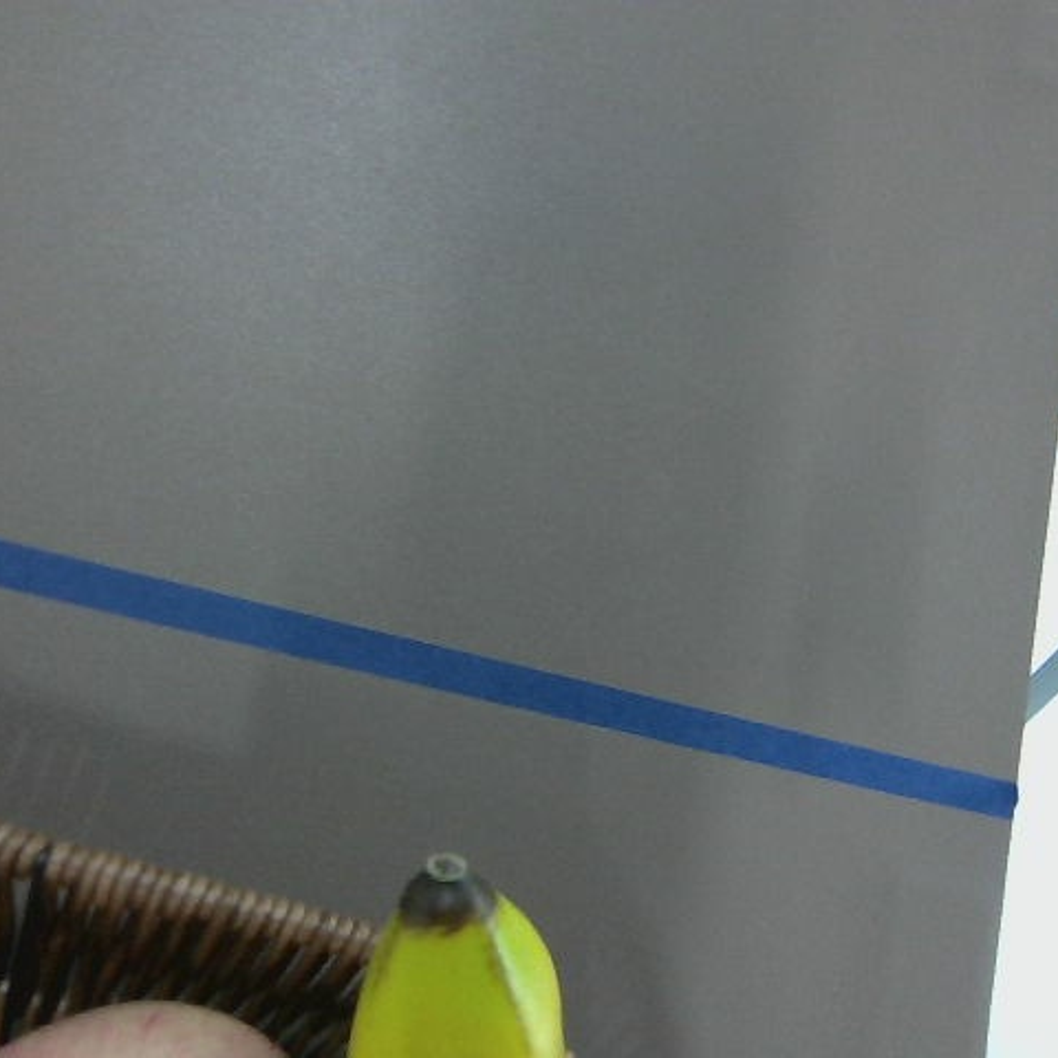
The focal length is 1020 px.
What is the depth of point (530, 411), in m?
0.264
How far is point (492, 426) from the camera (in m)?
0.261
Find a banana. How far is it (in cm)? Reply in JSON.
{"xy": [459, 975], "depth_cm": 15.6}
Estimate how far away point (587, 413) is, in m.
0.268
